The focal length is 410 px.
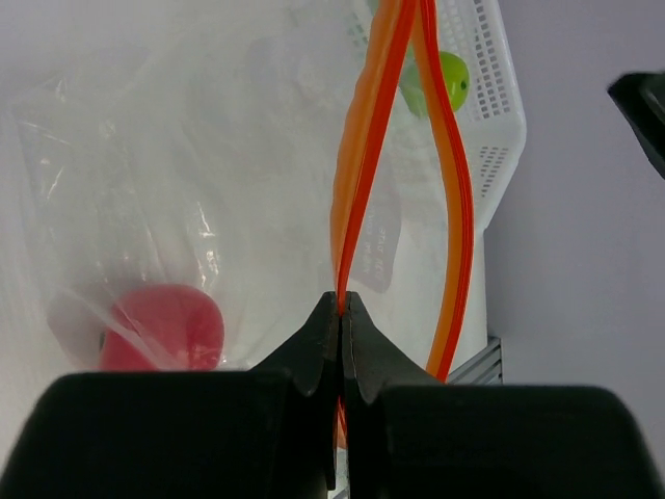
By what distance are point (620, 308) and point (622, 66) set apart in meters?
0.367

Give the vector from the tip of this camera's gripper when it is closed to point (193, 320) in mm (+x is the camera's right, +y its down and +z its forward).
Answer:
(-114, 36, 170)

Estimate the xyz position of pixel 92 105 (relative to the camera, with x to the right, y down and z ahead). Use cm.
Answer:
(-16.6, -9.8, 27.2)

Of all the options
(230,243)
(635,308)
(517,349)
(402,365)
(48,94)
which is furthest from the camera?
(517,349)

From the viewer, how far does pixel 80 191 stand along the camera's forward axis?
0.880 feet

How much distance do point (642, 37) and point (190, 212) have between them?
661 mm

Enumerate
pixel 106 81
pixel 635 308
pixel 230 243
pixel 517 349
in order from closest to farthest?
pixel 106 81 → pixel 230 243 → pixel 635 308 → pixel 517 349

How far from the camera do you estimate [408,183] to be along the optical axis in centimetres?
54.0

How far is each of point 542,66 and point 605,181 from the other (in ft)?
0.704

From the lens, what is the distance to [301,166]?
409mm

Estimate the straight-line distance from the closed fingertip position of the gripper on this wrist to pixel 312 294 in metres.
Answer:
0.278

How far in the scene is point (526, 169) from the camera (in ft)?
2.310

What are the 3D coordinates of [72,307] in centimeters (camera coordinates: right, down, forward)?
(-17.6, 3.8, 26.6)

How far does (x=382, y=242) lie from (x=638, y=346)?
1.514 feet

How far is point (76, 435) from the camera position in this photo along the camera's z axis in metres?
0.031

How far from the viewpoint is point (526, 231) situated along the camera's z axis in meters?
0.720

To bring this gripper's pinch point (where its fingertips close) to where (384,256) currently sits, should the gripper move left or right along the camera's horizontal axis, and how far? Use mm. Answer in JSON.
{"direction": "right", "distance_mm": 58}

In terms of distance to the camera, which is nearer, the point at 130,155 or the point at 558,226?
the point at 130,155

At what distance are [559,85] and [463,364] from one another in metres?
0.482

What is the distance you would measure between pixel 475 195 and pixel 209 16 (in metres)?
0.355

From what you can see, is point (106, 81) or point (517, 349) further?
point (517, 349)

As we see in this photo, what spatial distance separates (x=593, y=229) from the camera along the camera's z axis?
2.126 ft

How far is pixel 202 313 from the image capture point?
1.066 feet

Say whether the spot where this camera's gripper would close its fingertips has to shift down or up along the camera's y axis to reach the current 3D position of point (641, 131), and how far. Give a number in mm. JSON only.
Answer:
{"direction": "up", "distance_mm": 84}

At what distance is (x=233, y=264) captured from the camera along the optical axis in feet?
1.165

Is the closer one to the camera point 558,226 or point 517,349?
point 558,226

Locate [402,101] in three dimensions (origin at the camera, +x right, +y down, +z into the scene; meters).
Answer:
(0.083, -0.190, 0.517)
